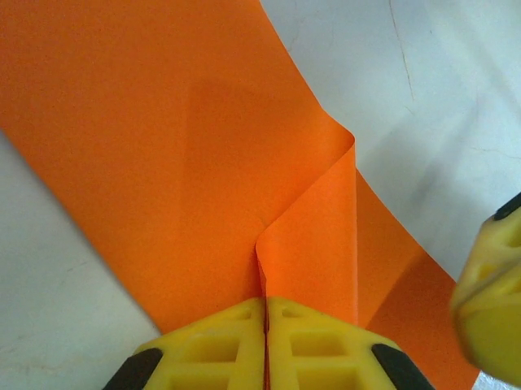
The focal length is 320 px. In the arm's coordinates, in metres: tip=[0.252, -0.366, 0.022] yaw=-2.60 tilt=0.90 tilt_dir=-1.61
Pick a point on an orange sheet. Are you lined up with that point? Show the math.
Orange sheet: at (168, 119)
Where the gripper would land if lowered vertically: (254, 311)
Error right in the picture ~ -0.031 m
Error up in the picture ~ 0.056 m
Picture right, in the arm's axes = (cos(yaw), sin(yaw)) = (cos(-2.60), sin(-2.60)) = (-0.857, -0.516)
Picture up, in the arm's axes = (-sin(yaw), cos(yaw)) = (0.516, -0.857)
Move = error right * picture right + error up * picture up = -0.031 * (-0.857, -0.516) + 0.056 * (0.516, -0.857) = (0.055, -0.032) m
Goal = tip + move = (0.252, -0.366) + (0.055, -0.032) = (0.307, -0.398) m
Distance to move = sqrt(0.055**2 + (-0.032)**2) = 0.064 m
Lined up (within 0.02 m)? 0.064 >= 0.02, so no
